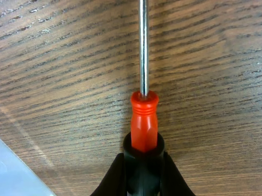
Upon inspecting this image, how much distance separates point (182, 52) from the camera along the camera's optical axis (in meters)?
0.060

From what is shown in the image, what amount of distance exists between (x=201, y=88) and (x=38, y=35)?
2.48 inches

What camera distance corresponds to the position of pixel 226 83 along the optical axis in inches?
2.55

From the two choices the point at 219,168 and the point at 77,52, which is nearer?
the point at 77,52

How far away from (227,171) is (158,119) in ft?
0.180

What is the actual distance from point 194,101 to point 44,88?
0.064 m

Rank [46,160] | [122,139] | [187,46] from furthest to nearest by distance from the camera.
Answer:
[46,160] → [122,139] → [187,46]

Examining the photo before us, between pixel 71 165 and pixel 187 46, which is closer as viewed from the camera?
pixel 187 46

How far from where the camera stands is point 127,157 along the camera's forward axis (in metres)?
0.070

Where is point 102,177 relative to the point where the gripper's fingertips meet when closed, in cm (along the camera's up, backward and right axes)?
(-1.6, -1.9, -2.5)

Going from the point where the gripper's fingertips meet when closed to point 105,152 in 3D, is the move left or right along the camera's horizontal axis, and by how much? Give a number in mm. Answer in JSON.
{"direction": "left", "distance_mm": 20}

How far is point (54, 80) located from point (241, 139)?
0.088 meters

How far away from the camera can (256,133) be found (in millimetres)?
76

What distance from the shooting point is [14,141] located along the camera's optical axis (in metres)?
0.103

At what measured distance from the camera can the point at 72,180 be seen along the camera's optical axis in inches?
4.72

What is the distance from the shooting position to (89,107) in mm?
81

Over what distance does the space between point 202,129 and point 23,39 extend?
81 millimetres

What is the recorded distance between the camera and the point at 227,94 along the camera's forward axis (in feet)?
0.220

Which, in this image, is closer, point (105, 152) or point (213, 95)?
point (213, 95)

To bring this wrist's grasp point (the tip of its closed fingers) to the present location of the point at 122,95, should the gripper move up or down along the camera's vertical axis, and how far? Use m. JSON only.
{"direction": "up", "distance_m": 0.036}

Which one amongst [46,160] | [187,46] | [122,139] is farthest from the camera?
[46,160]

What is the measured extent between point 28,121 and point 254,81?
0.103 meters

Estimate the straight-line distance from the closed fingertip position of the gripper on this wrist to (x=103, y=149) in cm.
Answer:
2.2

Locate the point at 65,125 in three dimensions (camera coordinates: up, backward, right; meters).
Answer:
(-0.014, -0.090, -0.032)

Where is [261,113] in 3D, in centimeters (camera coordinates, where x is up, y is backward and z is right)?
(-0.7, -7.0, 5.5)

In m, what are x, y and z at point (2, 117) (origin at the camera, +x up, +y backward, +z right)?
(-0.010, -0.093, -0.064)

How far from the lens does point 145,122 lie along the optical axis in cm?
6.4
